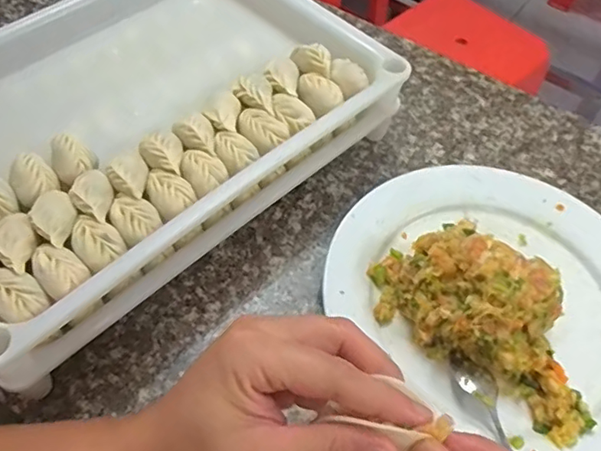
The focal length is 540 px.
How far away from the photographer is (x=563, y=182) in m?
0.50

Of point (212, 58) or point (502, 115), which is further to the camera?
point (502, 115)

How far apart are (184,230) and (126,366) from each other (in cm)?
10.9

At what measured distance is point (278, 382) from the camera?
252 mm

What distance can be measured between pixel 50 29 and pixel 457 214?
1.264 ft

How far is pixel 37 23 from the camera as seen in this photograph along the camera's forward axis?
0.46m

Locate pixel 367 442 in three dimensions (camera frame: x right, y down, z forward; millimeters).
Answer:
(29, 97, 243)

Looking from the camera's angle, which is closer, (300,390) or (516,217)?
(300,390)

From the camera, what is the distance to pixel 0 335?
0.29 m

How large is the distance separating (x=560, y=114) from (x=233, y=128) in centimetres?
34.4

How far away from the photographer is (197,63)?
1.573 ft

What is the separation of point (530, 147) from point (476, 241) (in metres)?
0.20

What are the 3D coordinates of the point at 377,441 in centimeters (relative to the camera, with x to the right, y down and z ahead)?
(3.3, 9.6, 24.3)

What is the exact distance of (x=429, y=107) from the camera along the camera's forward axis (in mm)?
546

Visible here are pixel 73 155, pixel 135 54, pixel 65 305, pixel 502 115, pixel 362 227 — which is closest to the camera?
pixel 65 305

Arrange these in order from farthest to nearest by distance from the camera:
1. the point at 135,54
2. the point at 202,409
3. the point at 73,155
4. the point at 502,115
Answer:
the point at 502,115, the point at 135,54, the point at 73,155, the point at 202,409

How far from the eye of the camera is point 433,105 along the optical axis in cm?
55.0

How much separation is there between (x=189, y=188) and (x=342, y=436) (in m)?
0.20

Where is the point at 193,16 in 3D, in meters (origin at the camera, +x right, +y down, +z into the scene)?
(-0.103, -0.198, 0.510)

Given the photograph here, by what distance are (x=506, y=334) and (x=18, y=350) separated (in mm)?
296

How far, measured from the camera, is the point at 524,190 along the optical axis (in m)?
0.46

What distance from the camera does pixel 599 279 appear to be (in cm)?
42.9
